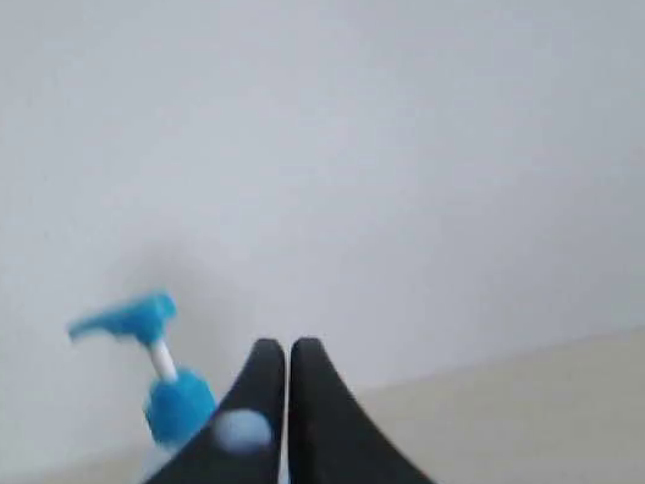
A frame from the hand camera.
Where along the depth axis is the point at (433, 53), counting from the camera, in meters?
0.531

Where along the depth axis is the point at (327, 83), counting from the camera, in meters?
0.542

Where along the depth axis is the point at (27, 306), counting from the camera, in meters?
0.635

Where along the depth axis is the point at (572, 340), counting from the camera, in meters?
0.619

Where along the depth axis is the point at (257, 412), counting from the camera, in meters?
0.087

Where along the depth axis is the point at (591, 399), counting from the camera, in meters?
0.518

